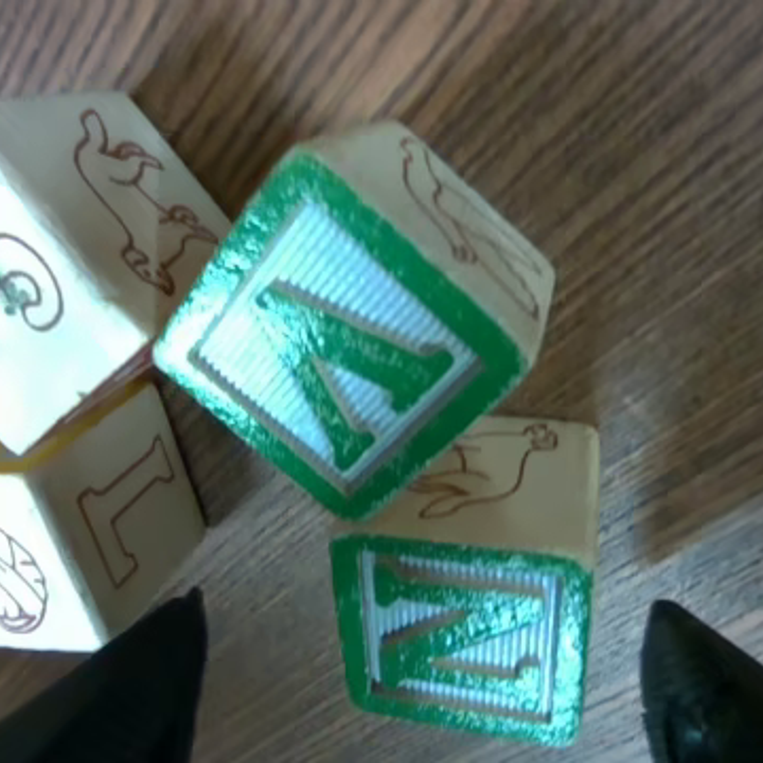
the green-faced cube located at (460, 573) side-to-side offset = Right by 4 mm.
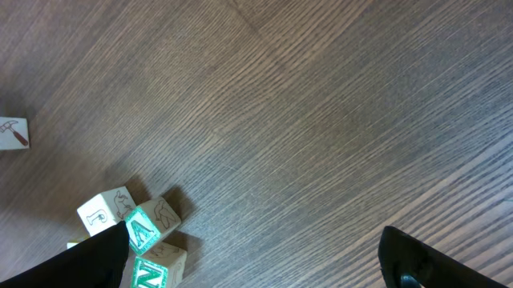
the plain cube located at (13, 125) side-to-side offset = Left by 230 mm.
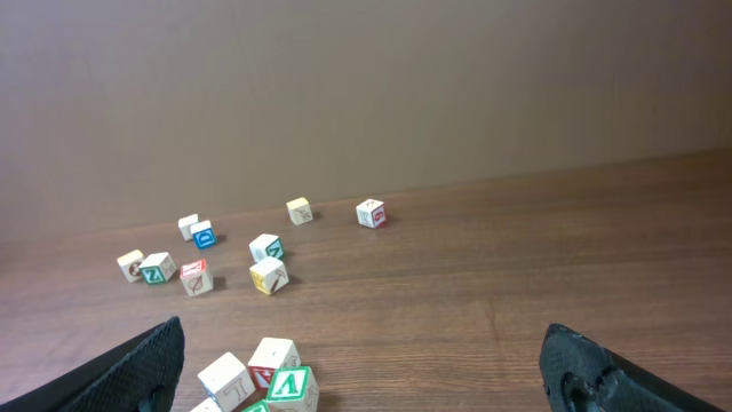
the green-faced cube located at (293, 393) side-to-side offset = Left by 51 mm.
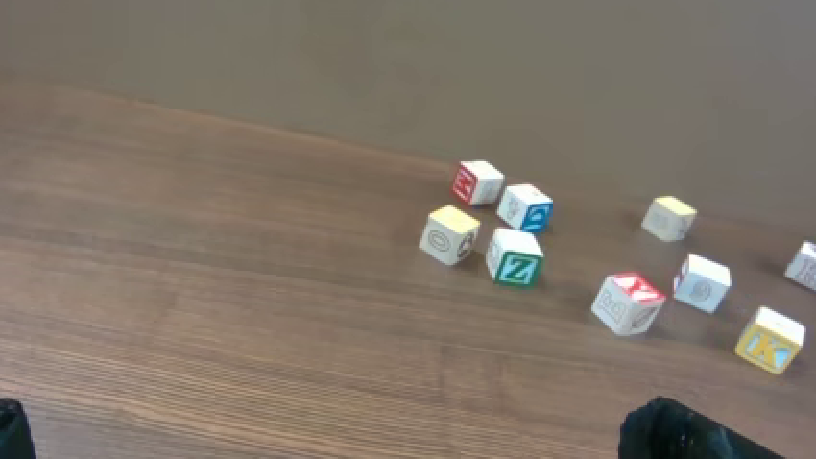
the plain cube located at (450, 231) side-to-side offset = Right by 82 mm.
